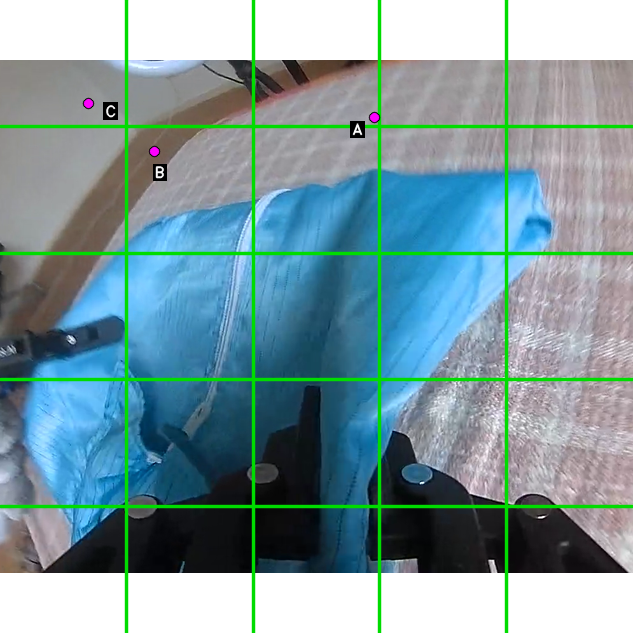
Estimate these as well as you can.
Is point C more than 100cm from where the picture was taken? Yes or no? yes
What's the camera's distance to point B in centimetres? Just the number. 184.8
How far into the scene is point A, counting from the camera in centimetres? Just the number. 31.6
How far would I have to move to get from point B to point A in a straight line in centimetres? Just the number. 192.1
